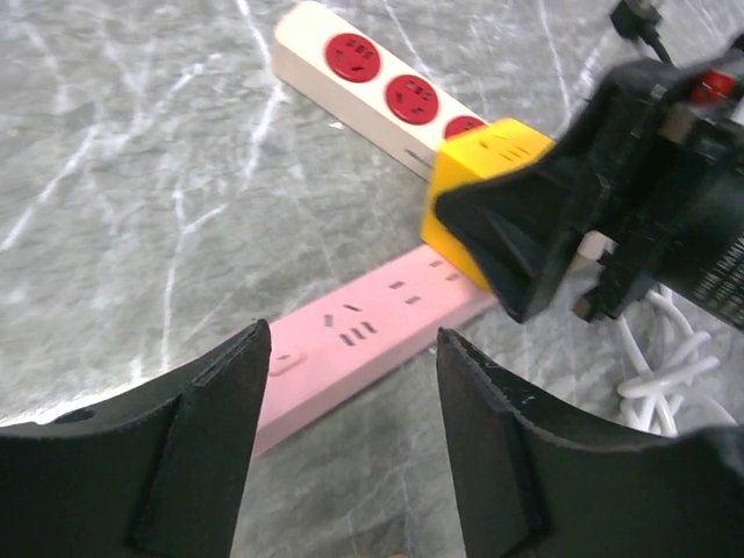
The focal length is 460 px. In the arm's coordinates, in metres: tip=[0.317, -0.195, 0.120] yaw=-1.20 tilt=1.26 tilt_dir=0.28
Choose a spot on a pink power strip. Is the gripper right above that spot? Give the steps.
Pink power strip: at (344, 340)
Where the gripper would land: (315, 370)
Offset right in the image ~ 0.015 m
Offset up in the image ~ 0.016 m
Image right, in the arm's axes = (cos(yaw), sin(yaw)) = (cos(-1.20), sin(-1.20)) = (0.362, -0.932)
Image up, in the arm's axes = (-sin(yaw), cos(yaw)) = (0.932, 0.362)
Move = offset right * image right + offset up * image up = 0.015 * (0.362, -0.932) + 0.016 * (0.932, 0.362) = (0.020, -0.008) m
New position = tip + move = (0.317, -0.195) + (0.020, -0.008) = (0.337, -0.203) m
Length of the move = sqrt(0.020**2 + (-0.008)**2) = 0.022 m
Lined up (within 0.02 m)? 0.022 >= 0.02, so no
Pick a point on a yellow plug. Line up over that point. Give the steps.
Yellow plug: at (494, 150)
Where the gripper would land: (315, 370)
Offset right in the image ~ 0.073 m
Offset up in the image ~ 0.102 m
Image right, in the arm's axes = (cos(yaw), sin(yaw)) = (cos(-1.20), sin(-1.20)) = (0.362, -0.932)
Image up, in the arm's axes = (-sin(yaw), cos(yaw)) = (0.932, 0.362)
Move = offset right * image right + offset up * image up = 0.073 * (0.362, -0.932) + 0.102 * (0.932, 0.362) = (0.121, -0.031) m
New position = tip + move = (0.317, -0.195) + (0.121, -0.031) = (0.438, -0.226) m
Length of the move = sqrt(0.121**2 + (-0.031)**2) = 0.125 m
Lined up already (within 0.02 m)? 0.125 >= 0.02, so no
